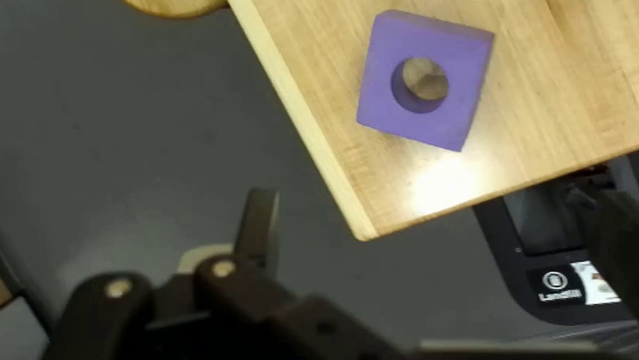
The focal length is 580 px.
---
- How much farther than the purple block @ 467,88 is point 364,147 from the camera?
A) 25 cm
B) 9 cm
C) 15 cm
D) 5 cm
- B
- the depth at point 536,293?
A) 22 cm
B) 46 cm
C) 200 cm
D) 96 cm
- D
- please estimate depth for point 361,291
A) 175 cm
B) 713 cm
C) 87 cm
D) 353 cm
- A
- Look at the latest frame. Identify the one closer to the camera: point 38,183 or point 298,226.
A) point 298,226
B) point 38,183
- A
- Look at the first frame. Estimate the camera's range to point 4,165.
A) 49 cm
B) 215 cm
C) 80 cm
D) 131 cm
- B
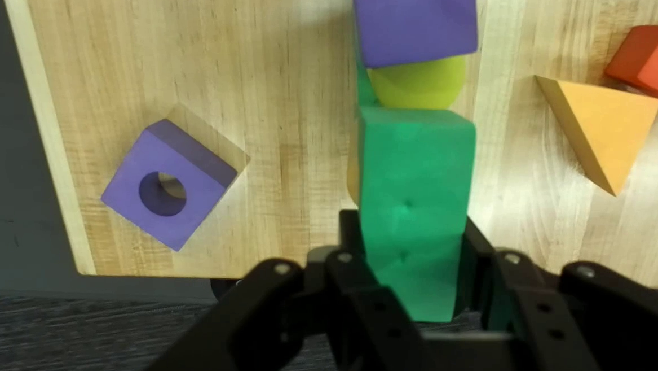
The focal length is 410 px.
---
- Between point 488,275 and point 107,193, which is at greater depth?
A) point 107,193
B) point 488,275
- A
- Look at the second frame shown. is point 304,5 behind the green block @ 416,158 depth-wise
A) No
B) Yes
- B
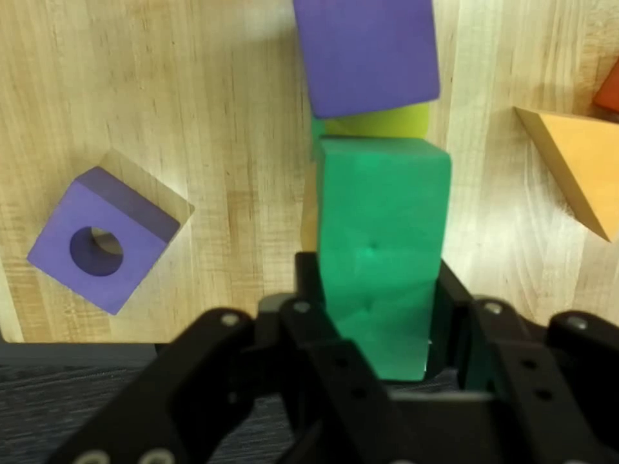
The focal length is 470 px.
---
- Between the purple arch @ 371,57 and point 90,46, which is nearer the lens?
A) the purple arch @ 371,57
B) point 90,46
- A
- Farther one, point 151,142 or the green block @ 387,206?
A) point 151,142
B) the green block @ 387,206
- A
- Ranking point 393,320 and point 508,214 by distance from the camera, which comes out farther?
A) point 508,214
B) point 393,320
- A
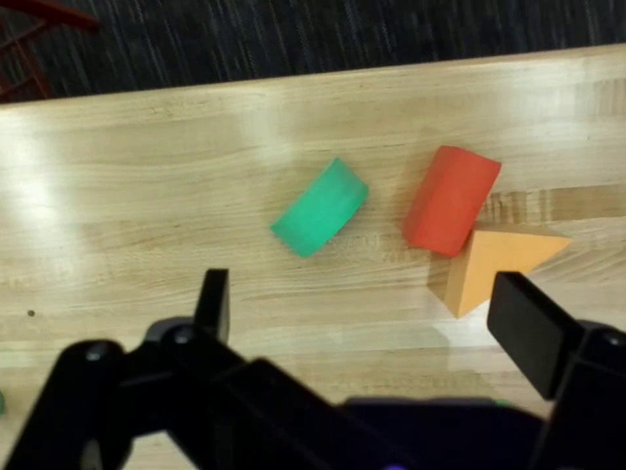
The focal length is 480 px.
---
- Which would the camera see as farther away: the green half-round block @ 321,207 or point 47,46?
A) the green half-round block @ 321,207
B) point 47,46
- B
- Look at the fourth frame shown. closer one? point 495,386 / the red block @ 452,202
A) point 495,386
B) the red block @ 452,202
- B
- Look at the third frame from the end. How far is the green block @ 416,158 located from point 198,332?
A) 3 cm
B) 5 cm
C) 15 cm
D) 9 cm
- D
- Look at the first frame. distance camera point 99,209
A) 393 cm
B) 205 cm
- B
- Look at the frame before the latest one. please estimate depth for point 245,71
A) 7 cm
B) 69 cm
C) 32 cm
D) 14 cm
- C
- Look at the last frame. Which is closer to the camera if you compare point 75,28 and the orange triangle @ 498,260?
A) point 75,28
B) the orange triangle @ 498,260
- B
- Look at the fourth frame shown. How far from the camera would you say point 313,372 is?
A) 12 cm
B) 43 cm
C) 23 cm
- B
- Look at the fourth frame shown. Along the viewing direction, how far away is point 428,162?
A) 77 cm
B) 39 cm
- B
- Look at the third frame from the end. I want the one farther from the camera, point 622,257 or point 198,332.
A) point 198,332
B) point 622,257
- B
